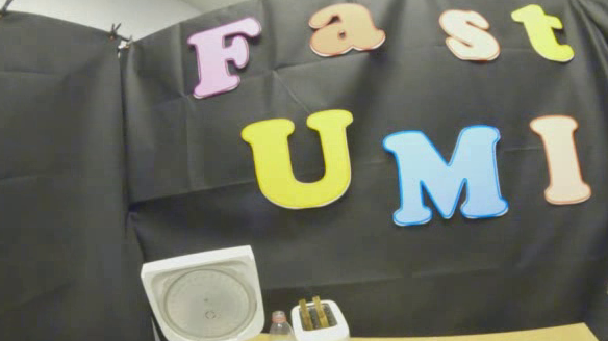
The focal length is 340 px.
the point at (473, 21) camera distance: 92.1cm.
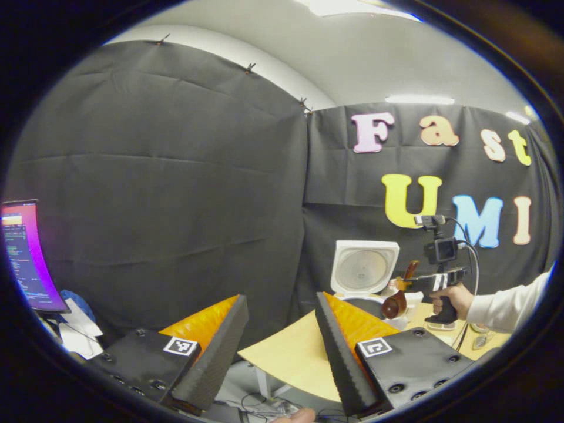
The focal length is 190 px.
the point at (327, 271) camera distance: 119.7cm.
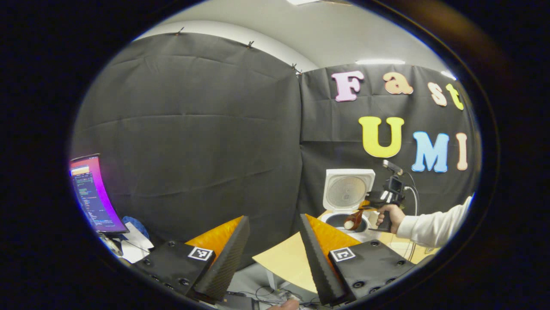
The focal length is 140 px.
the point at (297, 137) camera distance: 123.1cm.
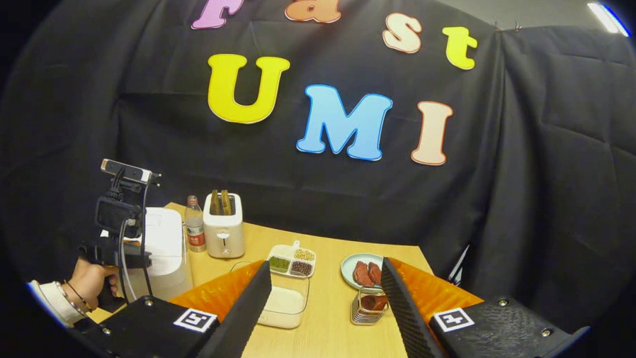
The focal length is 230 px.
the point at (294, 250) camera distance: 75.6cm.
